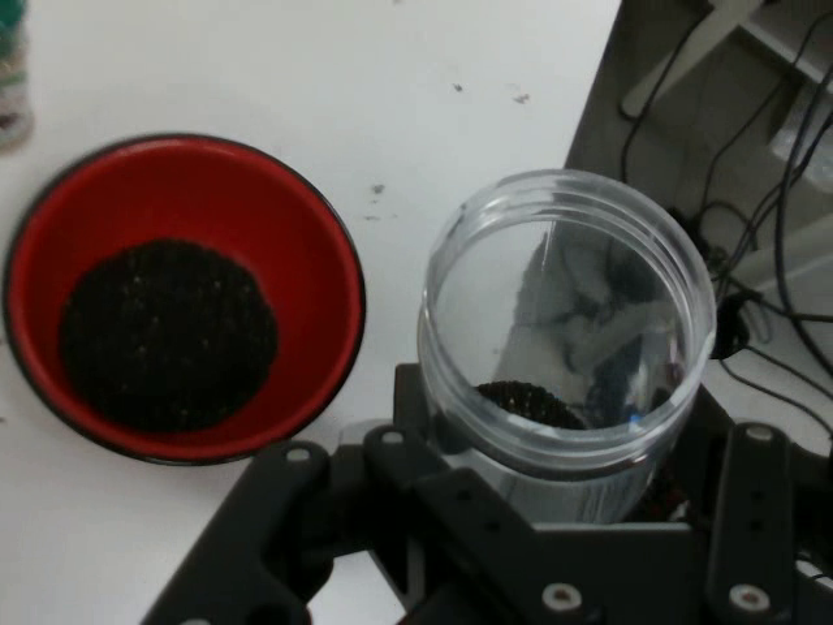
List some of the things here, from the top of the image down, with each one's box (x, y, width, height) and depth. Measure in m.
bottle with green cap: [0, 0, 33, 148], 0.373 m
red bowl: [4, 135, 362, 329], 0.397 m
black seeds: [59, 240, 218, 192], 0.369 m

